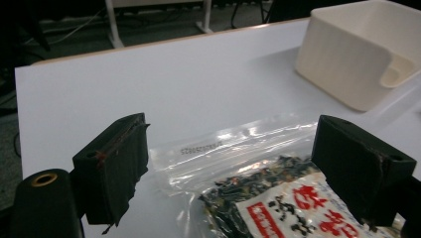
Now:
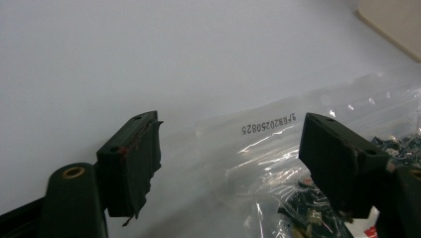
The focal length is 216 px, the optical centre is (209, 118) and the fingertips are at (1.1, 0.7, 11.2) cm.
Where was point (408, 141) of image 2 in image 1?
[303, 158]
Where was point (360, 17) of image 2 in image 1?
[299, 74]
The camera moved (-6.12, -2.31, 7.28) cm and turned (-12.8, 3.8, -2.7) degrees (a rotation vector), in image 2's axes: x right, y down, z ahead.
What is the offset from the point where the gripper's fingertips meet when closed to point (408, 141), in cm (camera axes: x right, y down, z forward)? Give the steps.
Match in image 1: (303, 158)
Lens distortion: small
Without the rotation = (303, 158) rotated by (12.8, -3.8, 2.7) degrees = (284, 113)
Parallax in x = 284 - 408 = -124 px
Pixels from centre = 284 - 209 = 75 px
Depth = (focal length × move right - pixels from centre × move ahead) / parallax = (216 × (-6.12) - 75 × 7.28) / (-124) = (-1321.92 - 546) / (-124) = -1867.92 / (-124) = 15.1 cm
Right of the camera ≈ 14.1 cm
Down from the camera ≈ 1.6 cm
Offset = (right, down, depth) - fingertips = (14.1, 1.6, 15.1) - (1.1, 0.7, 11.2) = (13.0, 0.9, 3.9) cm
Between the fingers? no
